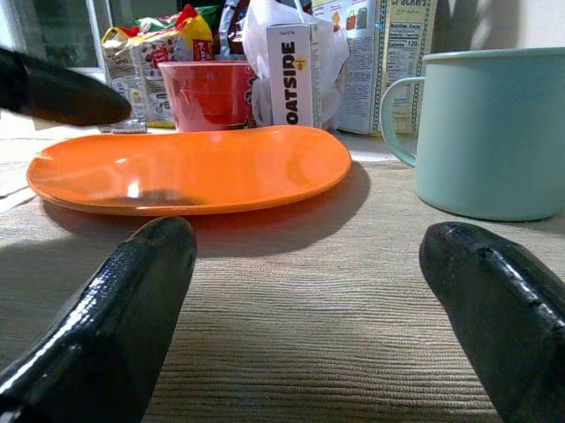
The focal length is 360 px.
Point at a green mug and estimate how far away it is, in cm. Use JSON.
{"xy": [494, 132], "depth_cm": 16.7}
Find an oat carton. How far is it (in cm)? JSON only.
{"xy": [296, 74], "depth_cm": 35.4}
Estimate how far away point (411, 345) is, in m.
0.10
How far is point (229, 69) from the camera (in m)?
0.38
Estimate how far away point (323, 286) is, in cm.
12.9
